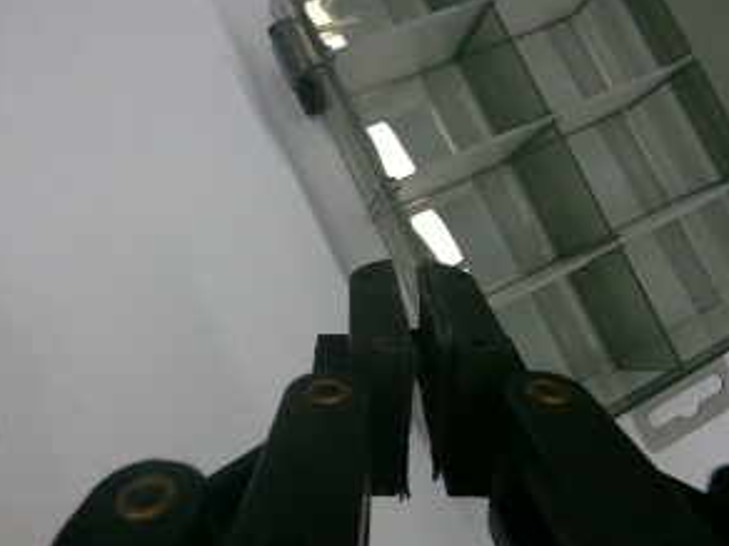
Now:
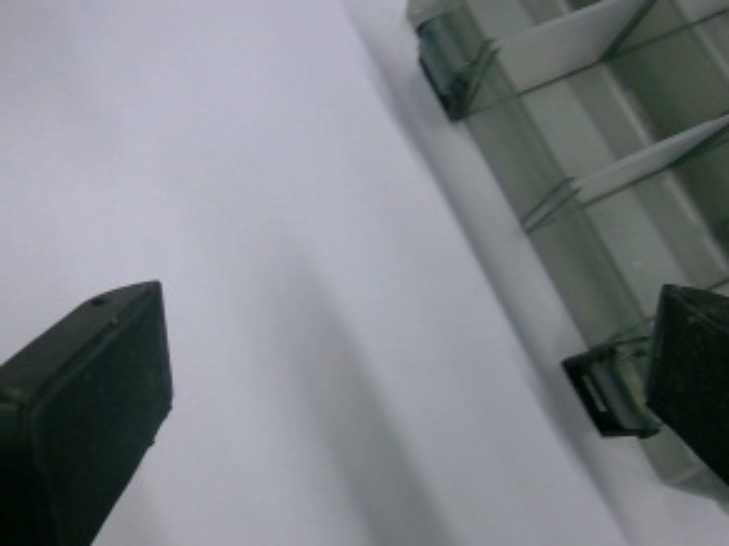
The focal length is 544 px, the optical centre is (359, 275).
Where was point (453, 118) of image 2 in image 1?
[309, 112]
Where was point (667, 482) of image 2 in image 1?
hidden
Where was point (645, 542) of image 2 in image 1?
hidden
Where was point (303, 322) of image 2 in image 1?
[164, 304]
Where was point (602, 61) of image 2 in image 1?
[453, 61]
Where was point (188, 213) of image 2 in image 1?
[51, 200]
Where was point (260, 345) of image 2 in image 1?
[122, 325]
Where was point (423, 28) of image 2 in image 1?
[273, 30]
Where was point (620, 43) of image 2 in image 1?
[465, 47]
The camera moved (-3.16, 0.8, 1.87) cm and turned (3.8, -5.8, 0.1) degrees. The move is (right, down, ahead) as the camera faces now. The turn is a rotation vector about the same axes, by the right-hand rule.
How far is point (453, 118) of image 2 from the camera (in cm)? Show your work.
In image 1: (309, 112)
Lens distortion: small
Corrected for the turn = (309, 112) rotated by (-3.8, 5.8, -0.1) degrees = (364, 151)
Disparity in x = 364 − 453 = -89 px
Pixels from centre = 364 − 359 = 5 px
Depth = (focal length × move right − pixels from centre × move ahead) / disparity = (544 × (-3.16) − 5 × 1.87) / (-89) = (-1719.04 − 9.35) / (-89) = -1728.39 / (-89) = 19.4 cm
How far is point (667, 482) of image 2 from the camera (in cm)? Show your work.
In image 1: hidden, so can't triangulate
Depth ≈ 17.2 cm
